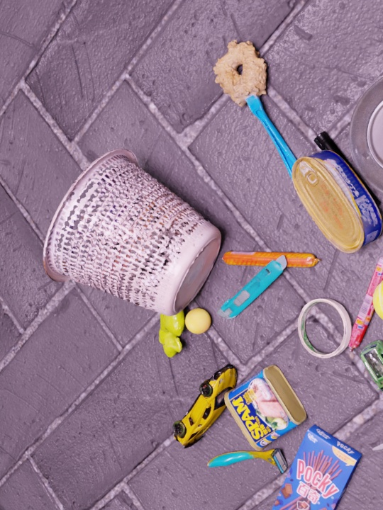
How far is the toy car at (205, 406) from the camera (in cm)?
101.6
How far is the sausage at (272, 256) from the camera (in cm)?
97.2
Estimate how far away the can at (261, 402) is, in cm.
97.8
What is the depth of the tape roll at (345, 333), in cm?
93.6
